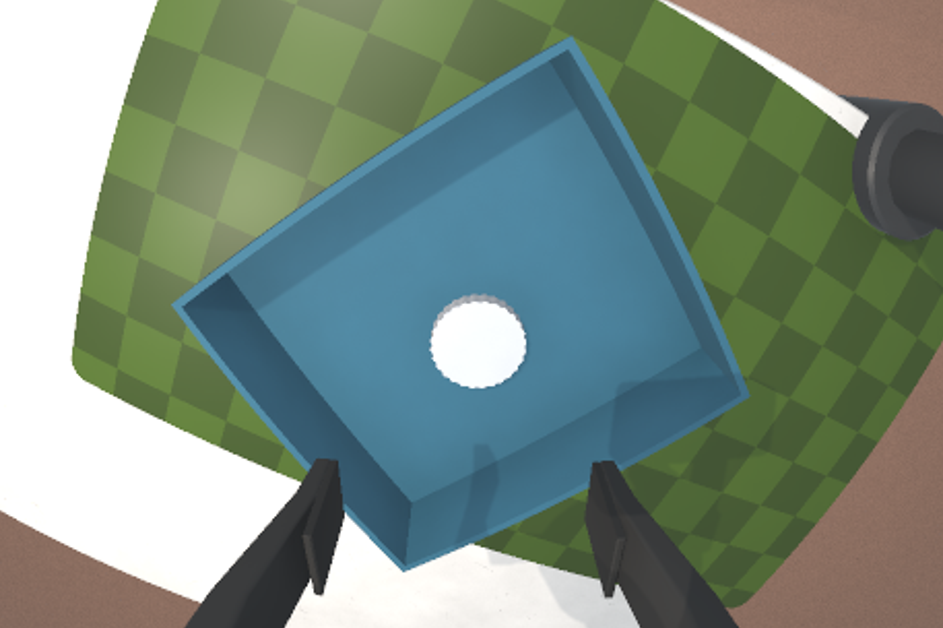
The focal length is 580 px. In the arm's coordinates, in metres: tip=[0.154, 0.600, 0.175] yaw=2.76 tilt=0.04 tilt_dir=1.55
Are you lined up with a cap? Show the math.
Cap: at (477, 341)
Spot straight below the gripper: (462, 291)
Error right in the picture ≈ 0.009 m
Error up in the picture ≈ -0.025 m
Picture right, in the arm's axes = (cos(yaw), sin(yaw)) = (cos(2.76), sin(2.76)) = (-0.928, 0.372)
Picture up, in the arm's axes = (-sin(yaw), cos(yaw)) = (-0.372, -0.928)
Move = error right * picture right + error up * picture up = 0.009 * (-0.928, 0.372) + (-0.025) * (-0.372, -0.928) = (0.001, 0.027) m
Goal = tip + move = (0.154, 0.600) + (0.001, 0.027) = (0.155, 0.627) m
Length of the move = sqrt(0.001^2 + 0.027^2) = 0.027 m
Lined up (within 0.02 m)? 0.027 >= 0.02, so no
